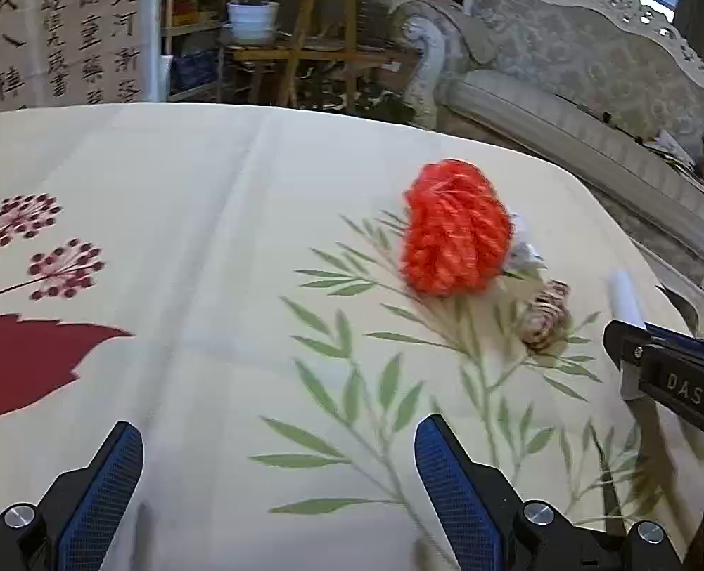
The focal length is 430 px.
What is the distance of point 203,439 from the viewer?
0.424 feet

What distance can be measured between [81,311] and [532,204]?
1.030 ft

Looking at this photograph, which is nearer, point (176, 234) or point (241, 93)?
point (176, 234)

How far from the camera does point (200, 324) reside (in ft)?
0.54

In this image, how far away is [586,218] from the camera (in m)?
0.33

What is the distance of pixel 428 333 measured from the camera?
0.19m

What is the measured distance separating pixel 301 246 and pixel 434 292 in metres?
0.07

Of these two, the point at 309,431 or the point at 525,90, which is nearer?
the point at 309,431

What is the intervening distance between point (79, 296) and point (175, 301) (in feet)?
0.15

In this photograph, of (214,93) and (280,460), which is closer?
(280,460)

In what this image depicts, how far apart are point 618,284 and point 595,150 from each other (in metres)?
1.43

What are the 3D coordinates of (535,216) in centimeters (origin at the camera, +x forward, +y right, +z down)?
(30.4, 14.0, -5.3)

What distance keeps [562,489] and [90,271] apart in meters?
0.23

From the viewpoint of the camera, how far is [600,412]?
17.6 centimetres

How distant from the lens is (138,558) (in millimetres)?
94

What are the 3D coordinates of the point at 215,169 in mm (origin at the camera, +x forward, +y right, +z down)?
(260, -85, -76)

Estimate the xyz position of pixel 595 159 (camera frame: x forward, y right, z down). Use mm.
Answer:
(1383, 924, -474)

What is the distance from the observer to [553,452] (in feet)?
0.51

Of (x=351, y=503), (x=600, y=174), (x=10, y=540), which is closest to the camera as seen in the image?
(x=10, y=540)

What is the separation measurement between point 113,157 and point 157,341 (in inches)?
6.79

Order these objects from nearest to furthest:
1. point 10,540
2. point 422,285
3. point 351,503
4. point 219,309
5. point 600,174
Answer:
point 10,540
point 351,503
point 219,309
point 422,285
point 600,174

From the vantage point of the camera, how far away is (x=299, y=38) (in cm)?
114.3

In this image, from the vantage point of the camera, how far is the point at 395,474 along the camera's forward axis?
13.6cm
